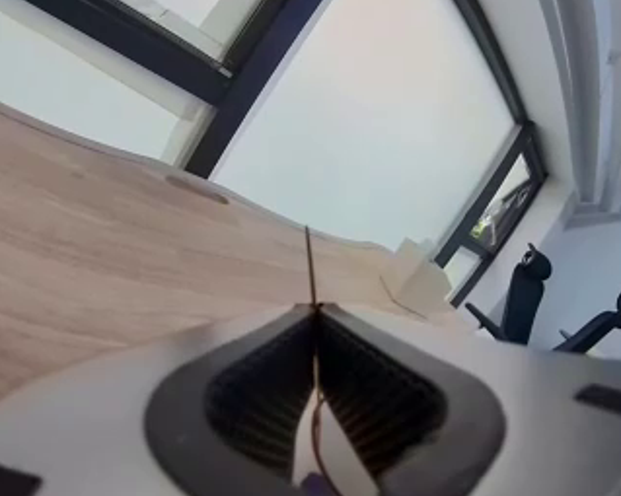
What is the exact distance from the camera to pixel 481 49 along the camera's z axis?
1007 mm

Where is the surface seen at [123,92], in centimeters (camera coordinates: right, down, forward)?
(-46.0, -35.1, 56.7)

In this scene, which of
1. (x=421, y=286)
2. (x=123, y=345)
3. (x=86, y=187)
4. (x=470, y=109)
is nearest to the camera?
(x=123, y=345)

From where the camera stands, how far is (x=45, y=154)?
250mm

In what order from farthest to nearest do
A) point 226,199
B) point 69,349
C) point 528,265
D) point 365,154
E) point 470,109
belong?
1. point 528,265
2. point 470,109
3. point 365,154
4. point 226,199
5. point 69,349

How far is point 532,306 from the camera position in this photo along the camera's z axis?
1540 mm

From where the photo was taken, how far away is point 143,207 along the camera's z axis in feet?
1.04

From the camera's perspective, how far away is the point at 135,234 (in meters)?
0.27

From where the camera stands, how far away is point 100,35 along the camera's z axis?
439 mm

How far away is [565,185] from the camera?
76.89 inches

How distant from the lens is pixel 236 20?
583 millimetres

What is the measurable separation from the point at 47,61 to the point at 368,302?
2.768 ft

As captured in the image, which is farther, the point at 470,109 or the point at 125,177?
the point at 470,109

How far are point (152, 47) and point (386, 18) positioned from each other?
0.74 m

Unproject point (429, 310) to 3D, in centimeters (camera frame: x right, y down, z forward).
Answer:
(24.4, 13.6, 60.6)

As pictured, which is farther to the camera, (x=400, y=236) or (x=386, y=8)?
(x=400, y=236)

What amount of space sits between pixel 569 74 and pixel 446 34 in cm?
69.1

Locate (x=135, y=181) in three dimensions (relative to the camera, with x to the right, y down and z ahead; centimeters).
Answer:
(-23.0, -7.7, 34.5)

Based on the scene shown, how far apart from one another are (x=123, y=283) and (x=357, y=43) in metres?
0.92

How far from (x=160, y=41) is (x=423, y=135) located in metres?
1.07

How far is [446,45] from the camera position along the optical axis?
3.032 ft

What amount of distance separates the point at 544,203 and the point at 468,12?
1.90 meters

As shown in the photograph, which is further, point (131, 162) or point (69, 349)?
point (131, 162)
